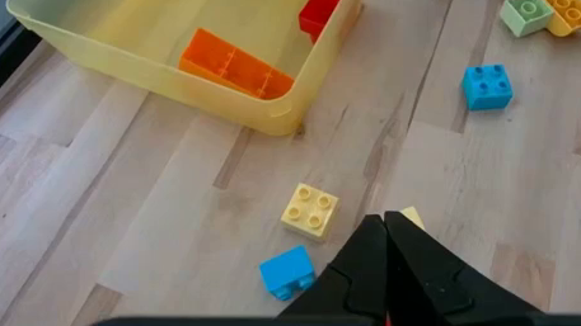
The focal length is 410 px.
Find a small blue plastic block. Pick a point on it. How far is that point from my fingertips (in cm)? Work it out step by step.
Where the fingertips would meet: pixel (383, 229), depth ≈ 11.0 cm
Small blue plastic block: pixel (286, 272), depth ≈ 26.4 cm
Forward = object depth - fingertip depth = 26.4 - 11.0 = 15.4 cm
Right of the fingertips ≈ -4.8 cm
Down from the fingertips ≈ 5.5 cm
Total distance = √(forward² + right² + down²) = √(15.4² + (-4.8)² + 5.5²) = 17.0 cm
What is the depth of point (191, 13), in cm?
40.4
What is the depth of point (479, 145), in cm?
33.7
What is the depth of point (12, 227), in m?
0.313
